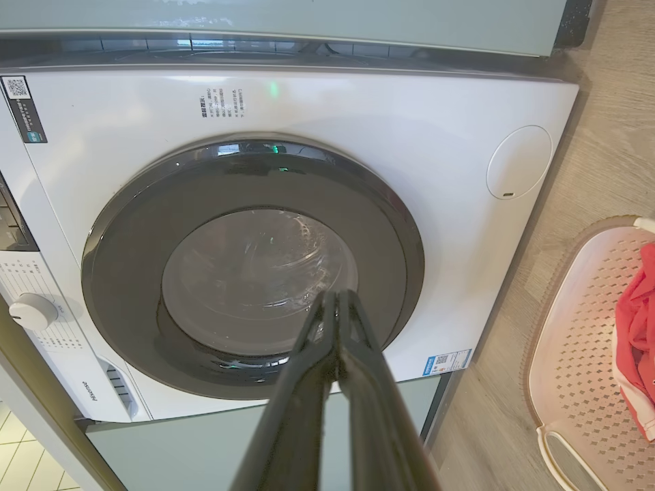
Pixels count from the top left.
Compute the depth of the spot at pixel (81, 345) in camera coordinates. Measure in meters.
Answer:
0.535 m.
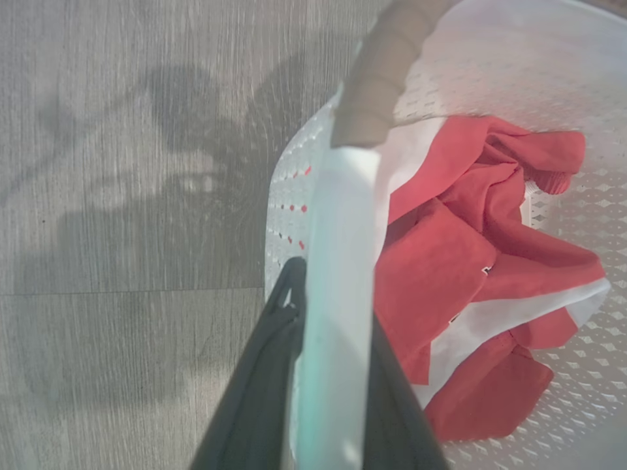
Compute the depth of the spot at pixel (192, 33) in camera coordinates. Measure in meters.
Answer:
0.200 m.
